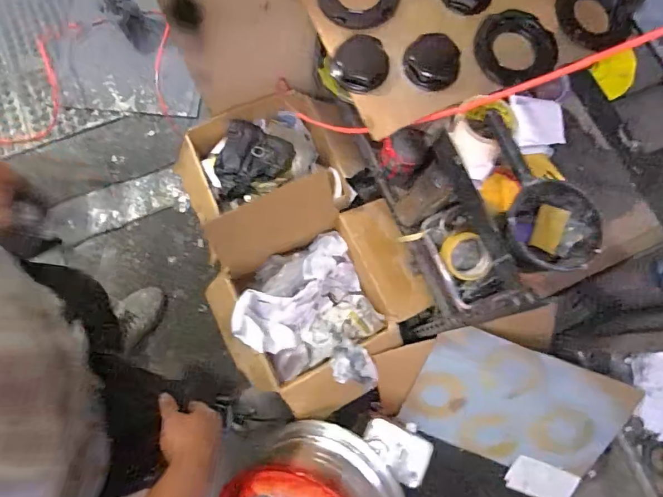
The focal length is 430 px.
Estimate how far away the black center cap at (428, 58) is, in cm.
69.8
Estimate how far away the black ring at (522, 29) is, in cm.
73.1
